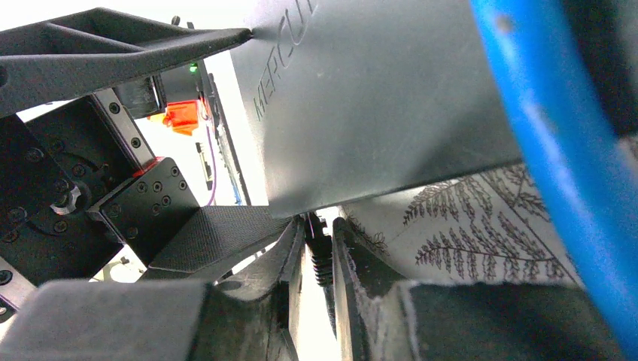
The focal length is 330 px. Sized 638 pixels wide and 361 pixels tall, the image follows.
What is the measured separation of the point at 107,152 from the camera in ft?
0.554

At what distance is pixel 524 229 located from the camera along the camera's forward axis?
0.065 meters

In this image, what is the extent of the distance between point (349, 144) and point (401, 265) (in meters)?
0.055

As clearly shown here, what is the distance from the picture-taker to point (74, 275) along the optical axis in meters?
0.153

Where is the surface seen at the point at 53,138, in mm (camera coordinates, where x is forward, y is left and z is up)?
(146, 122, 21)

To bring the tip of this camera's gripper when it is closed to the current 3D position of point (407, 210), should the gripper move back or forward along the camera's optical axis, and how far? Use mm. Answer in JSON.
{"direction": "back", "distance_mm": 48}

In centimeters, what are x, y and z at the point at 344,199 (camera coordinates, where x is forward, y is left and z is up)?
(8.8, -0.6, -0.4)

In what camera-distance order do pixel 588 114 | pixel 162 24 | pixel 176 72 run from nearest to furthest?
pixel 588 114, pixel 162 24, pixel 176 72

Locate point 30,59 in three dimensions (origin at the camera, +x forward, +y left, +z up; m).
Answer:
(0.099, 0.089, 0.038)

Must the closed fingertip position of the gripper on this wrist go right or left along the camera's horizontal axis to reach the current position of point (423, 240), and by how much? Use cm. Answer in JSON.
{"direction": "right", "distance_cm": 3.1}

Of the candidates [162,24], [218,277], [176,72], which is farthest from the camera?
[176,72]

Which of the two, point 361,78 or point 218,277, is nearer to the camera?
point 361,78

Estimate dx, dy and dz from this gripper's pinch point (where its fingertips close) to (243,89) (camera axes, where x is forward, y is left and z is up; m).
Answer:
(0.002, 0.036, 0.062)

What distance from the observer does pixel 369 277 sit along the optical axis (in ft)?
0.259

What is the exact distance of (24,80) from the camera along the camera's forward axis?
9.9 cm

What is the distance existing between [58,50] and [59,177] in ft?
0.168

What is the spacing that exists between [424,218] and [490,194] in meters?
0.025

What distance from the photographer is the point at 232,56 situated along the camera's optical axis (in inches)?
6.20

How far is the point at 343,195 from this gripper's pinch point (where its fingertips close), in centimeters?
6.5

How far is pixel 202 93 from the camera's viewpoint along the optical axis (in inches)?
21.09

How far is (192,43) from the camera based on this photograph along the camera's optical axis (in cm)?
11.4

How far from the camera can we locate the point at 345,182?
0.084 m

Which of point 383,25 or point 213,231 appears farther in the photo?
point 213,231

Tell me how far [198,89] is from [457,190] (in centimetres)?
52.9

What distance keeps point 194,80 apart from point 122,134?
392 millimetres

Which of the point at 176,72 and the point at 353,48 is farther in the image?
the point at 176,72

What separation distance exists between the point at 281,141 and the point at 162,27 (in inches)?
2.79
